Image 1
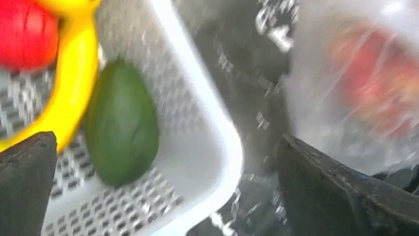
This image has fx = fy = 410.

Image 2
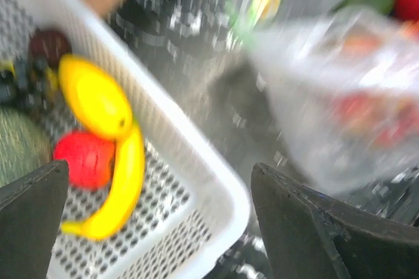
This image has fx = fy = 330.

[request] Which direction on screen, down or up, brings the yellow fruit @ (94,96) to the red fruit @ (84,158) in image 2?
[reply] down
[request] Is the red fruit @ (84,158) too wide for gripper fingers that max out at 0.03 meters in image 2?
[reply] yes
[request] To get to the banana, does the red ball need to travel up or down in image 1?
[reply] down
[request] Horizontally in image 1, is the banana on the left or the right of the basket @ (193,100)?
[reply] left
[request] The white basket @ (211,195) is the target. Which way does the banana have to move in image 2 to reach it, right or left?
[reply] right
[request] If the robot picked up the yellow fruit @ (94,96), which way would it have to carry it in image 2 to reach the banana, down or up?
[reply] down
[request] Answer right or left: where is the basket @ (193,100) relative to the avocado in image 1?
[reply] right
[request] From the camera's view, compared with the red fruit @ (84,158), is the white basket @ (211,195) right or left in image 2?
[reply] right
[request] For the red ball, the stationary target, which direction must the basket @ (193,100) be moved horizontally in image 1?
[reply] left
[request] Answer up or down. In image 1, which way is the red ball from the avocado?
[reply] up
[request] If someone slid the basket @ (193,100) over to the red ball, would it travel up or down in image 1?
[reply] up
